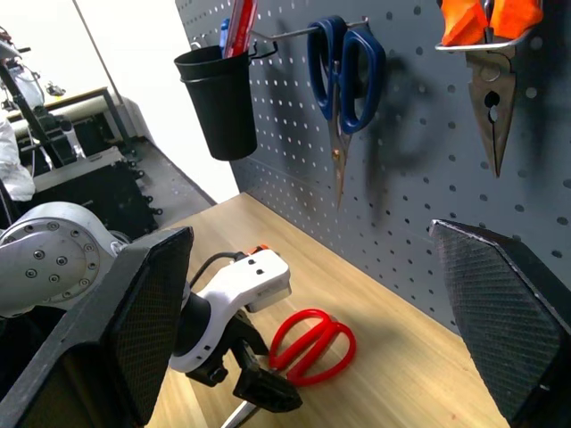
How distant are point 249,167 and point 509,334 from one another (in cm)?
60.3

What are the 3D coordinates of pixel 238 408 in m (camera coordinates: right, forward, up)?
(-0.040, 0.330, -0.187)

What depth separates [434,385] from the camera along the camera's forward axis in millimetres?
311

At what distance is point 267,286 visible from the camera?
0.30 meters

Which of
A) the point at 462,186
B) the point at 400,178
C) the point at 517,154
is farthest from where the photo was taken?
the point at 400,178

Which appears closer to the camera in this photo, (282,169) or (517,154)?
(517,154)

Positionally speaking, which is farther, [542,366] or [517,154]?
[517,154]

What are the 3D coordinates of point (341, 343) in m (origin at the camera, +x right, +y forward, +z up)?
(0.065, 0.376, -0.142)

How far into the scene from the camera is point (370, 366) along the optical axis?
1.129 ft

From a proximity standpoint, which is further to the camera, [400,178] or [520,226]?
[400,178]

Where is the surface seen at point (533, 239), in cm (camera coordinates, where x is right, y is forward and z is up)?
(16.1, 22.2, -1.8)

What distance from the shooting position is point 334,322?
0.39 m

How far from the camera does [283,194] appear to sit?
0.56m

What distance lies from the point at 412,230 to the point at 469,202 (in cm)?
7.5

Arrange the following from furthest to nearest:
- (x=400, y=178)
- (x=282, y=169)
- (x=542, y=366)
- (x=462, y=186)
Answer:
(x=282, y=169) > (x=400, y=178) > (x=462, y=186) > (x=542, y=366)

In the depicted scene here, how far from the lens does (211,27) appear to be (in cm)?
49.8

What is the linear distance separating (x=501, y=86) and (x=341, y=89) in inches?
4.60

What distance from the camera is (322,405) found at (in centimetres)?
32.5

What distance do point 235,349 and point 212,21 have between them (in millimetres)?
428

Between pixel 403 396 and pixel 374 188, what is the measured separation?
7.50 inches

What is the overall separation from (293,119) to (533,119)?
265 mm

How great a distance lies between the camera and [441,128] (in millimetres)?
244

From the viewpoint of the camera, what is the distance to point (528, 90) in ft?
0.61
